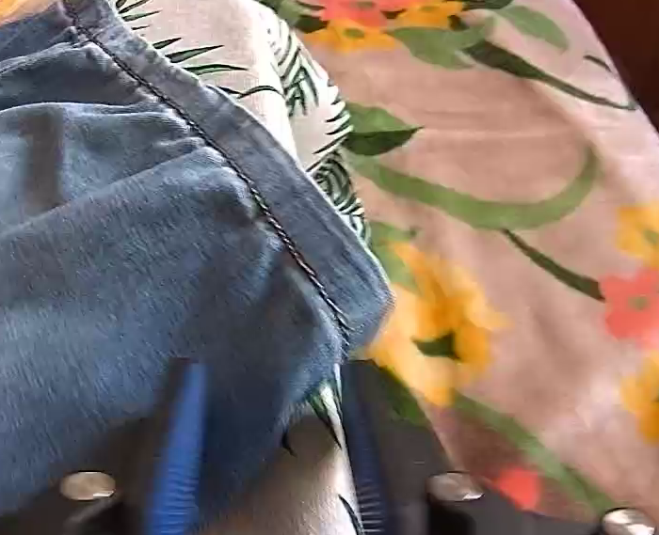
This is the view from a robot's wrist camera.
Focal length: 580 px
Operator: In this image, is the spot at pixel x=553, y=121 over 20cm away from the camera?
A. No
B. Yes
Robot: B
Operator: Estimate, in the real 3D scene, the distance from the spot at pixel x=468, y=235 to the spot at pixel x=573, y=350.
A. 7.4cm
B. 25.0cm
C. 13.6cm
Robot: C
Operator: What is the distance between the camera and the floral bed cover at x=510, y=174?
A. 27.8cm
B. 54.4cm
Robot: B
Operator: In this photo, does the spot at pixel x=566, y=30 lie less than 100cm from the point the shot was taken from?
A. Yes
B. No
Robot: A
Operator: Estimate how far from the lens the spot at pixel x=573, y=350 is.
A. 82.6cm
B. 156.3cm
C. 43.7cm
Robot: C
Operator: Find the distance between the floral bed cover at x=510, y=174 and the spot at pixel x=536, y=402.
A. 14.4cm
B. 23.2cm
Robot: B
